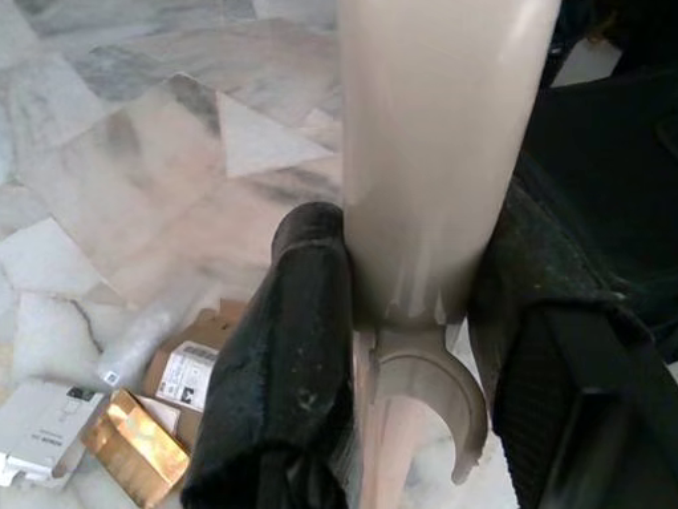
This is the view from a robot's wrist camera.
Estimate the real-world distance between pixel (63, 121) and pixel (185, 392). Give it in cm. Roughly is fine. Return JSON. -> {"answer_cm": 67}
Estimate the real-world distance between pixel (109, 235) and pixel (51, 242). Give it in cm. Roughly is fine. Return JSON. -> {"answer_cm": 10}
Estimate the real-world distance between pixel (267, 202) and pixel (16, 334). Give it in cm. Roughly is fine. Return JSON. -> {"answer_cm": 45}
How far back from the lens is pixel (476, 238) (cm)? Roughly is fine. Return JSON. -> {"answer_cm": 7}
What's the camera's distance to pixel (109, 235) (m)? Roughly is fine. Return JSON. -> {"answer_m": 0.92}
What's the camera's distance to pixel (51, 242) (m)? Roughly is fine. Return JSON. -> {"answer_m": 0.91}
